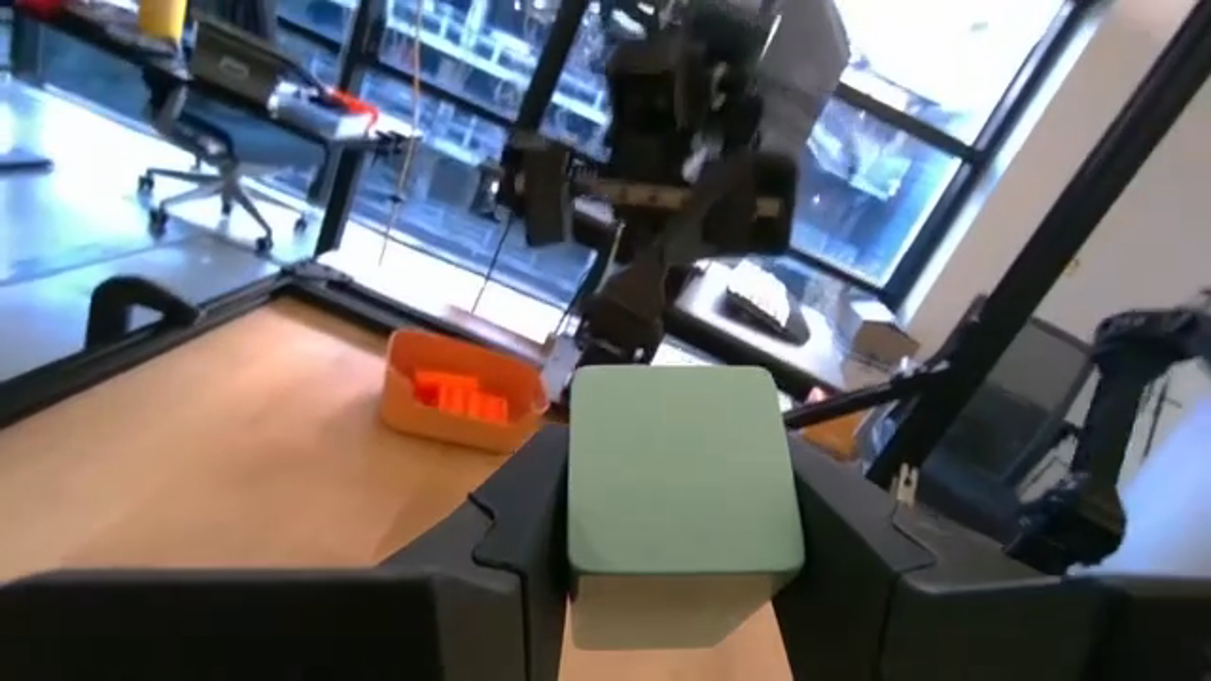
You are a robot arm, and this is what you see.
(1) Compared to the mint-green block at pixel (684, 504), is the orange tub at pixel (422, 352) more to the left or to the right in this photo?
Solution: Left
(2) Image-space vertical direction needed to move the mint-green block at pixel (684, 504) onto the orange tub at pixel (422, 352): up or down?
Solution: Up
(3) What depth direction, closer to the camera or farther from it, takes the orange tub at pixel (422, 352) to the mint-green block at pixel (684, 504)?
Solution: Closer
(4) I'm curious, is the orange tub at pixel (422, 352) wider than 0.06 meters? Write 1 for yes and 0 for no.
Solution: 1
